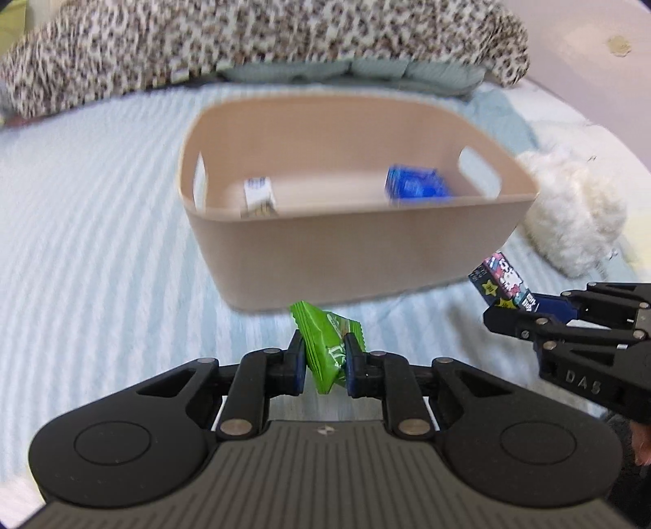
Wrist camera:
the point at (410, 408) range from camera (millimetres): 67
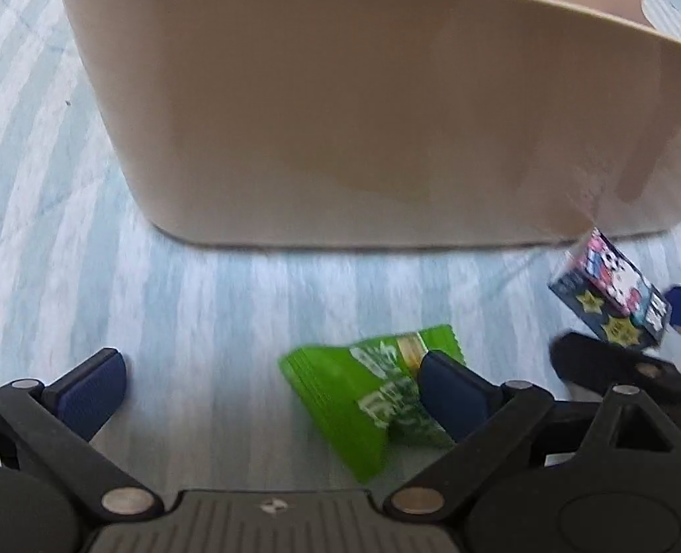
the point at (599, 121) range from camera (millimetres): 116
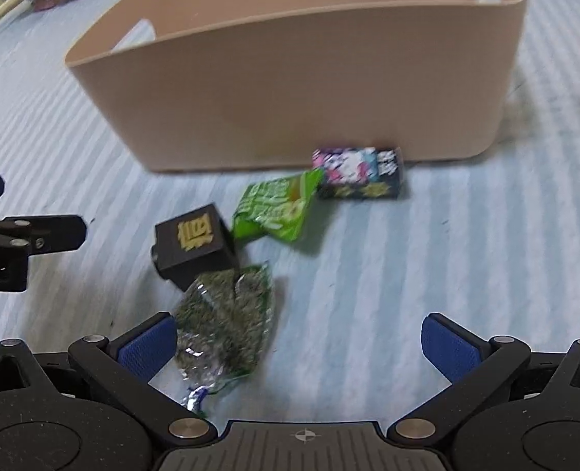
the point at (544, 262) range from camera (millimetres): 184
